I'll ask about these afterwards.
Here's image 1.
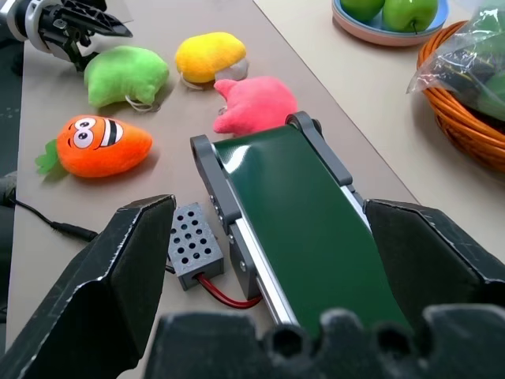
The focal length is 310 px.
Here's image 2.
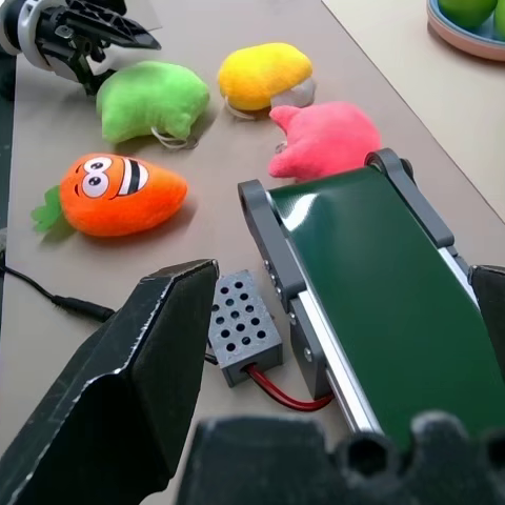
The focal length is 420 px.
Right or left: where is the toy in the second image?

left

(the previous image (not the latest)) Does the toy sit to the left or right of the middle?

left

